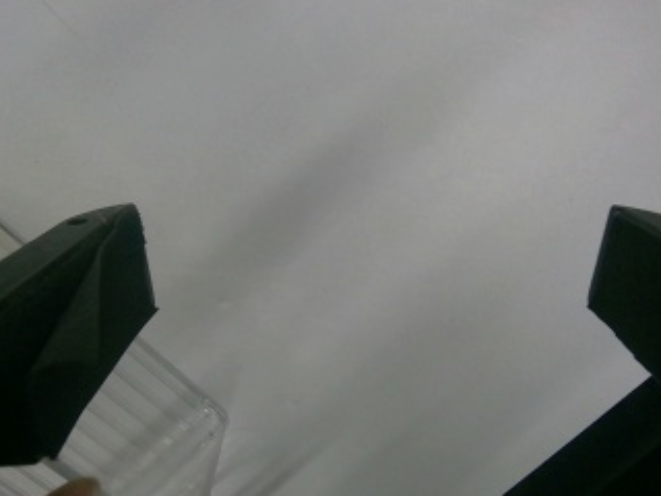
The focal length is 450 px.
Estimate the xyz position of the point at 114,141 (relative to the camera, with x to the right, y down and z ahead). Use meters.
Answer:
(-0.080, -0.040, 0.169)

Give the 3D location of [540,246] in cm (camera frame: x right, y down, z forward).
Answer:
(9.3, 0.0, 19.3)

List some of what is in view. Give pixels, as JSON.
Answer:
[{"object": "clear plastic tray", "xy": [162, 424]}]

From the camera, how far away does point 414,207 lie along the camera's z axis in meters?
0.185

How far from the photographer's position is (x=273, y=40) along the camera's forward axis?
166mm

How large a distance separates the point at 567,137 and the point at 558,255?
0.051 m

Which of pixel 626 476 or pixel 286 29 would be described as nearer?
pixel 286 29

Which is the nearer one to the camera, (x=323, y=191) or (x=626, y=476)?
(x=323, y=191)

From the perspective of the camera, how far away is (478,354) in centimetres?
20.2

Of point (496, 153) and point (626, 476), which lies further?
point (626, 476)

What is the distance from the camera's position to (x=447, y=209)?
0.186 meters

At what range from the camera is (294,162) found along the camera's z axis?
0.176 meters

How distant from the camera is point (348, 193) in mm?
181

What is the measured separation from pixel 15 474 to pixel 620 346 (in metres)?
0.277

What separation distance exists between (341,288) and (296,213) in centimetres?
3.7

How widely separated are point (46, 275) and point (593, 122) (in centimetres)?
20.0

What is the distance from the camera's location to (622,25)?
0.175 m

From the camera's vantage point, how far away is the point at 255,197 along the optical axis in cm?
17.8
